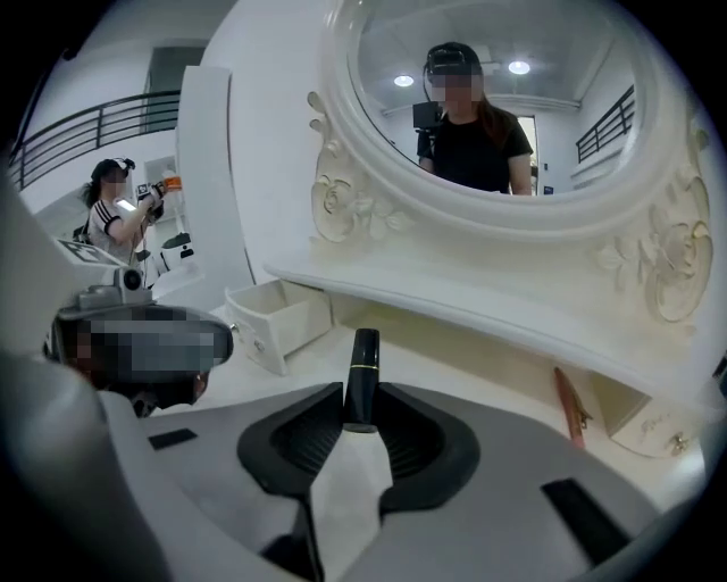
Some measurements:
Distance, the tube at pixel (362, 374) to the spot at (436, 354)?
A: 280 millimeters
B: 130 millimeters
B

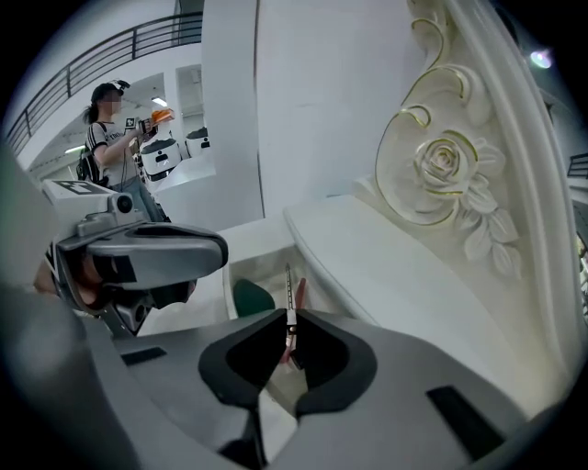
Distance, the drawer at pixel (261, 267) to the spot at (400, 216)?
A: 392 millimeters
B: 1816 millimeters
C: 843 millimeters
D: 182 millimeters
D

